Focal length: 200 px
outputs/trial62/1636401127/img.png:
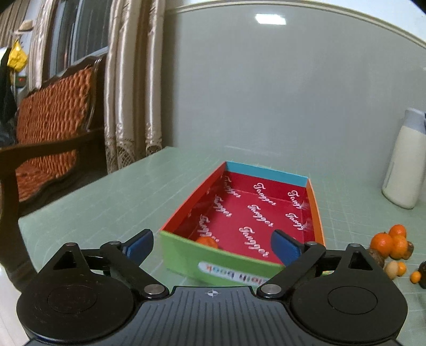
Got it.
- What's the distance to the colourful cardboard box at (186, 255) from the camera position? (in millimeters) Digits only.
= 182
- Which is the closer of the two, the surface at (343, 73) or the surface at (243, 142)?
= surface at (343, 73)
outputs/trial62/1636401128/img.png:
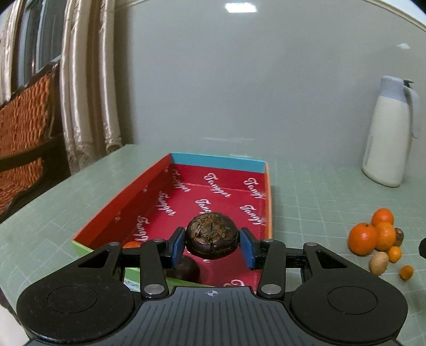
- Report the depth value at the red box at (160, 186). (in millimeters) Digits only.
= 309
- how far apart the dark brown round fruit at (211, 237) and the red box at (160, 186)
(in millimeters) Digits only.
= 202
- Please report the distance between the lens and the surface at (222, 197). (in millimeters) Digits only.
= 315
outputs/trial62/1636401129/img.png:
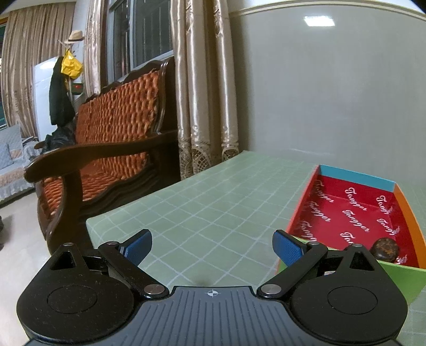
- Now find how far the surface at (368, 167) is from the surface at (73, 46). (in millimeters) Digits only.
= 2749
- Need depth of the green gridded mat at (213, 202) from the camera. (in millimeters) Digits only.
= 340
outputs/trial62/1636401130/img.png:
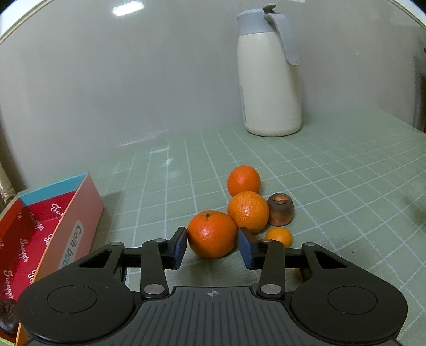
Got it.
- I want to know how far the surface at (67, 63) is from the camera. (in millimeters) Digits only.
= 328
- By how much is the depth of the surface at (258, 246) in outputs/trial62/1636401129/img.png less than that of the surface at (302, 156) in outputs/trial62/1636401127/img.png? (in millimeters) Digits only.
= 322
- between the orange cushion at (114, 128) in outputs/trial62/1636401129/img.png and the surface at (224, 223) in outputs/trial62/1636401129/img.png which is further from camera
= orange cushion at (114, 128) in outputs/trial62/1636401129/img.png
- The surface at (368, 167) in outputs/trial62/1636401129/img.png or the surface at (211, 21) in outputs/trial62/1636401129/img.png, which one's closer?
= surface at (368, 167) in outputs/trial62/1636401129/img.png
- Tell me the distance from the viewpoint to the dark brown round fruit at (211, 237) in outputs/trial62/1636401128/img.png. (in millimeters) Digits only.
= 127
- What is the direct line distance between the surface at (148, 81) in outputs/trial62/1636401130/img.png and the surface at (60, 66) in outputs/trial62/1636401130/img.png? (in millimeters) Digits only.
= 256
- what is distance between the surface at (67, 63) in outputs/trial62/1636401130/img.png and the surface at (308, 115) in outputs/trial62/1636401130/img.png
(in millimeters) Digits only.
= 648
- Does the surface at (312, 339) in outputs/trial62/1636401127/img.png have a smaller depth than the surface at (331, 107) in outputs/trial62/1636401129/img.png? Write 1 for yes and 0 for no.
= 1
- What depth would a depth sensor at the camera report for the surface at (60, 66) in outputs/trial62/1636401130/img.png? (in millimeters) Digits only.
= 326
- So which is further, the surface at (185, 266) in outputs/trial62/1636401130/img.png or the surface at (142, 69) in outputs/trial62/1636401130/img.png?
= surface at (142, 69) in outputs/trial62/1636401130/img.png
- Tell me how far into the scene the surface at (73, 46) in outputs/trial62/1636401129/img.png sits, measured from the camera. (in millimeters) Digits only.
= 1448
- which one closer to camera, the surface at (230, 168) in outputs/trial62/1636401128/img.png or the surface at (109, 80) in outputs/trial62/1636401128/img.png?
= surface at (230, 168) in outputs/trial62/1636401128/img.png
